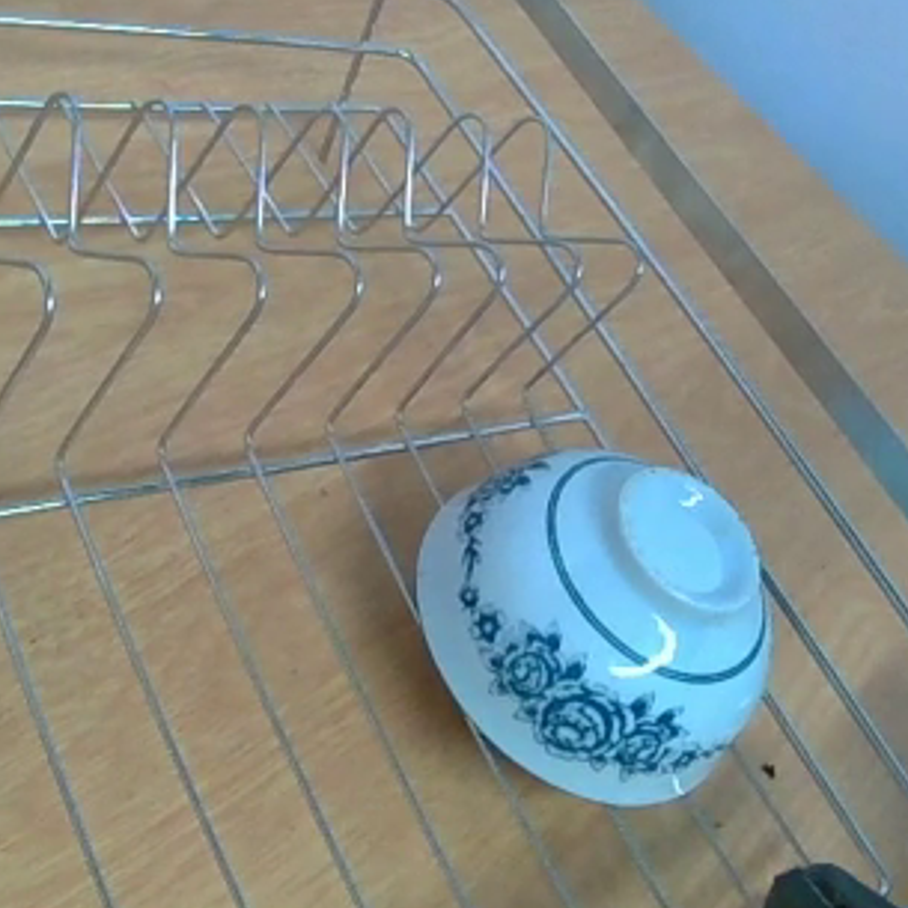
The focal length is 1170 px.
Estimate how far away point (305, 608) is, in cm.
36.9
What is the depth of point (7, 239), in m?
0.41
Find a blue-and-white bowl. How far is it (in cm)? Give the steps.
Pixel: (590, 605)
Edge pixels: (569, 454), (621, 801)
Span in pixels = sqrt((621 - 569)^2 + (801 - 454)^2) = 351 px
Actual span: about 10.3 cm
Distance from the camera = focal length * actual span / span in pixels = 1170 * 10.3 / 351 = 34.3 cm
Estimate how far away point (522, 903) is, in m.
0.34
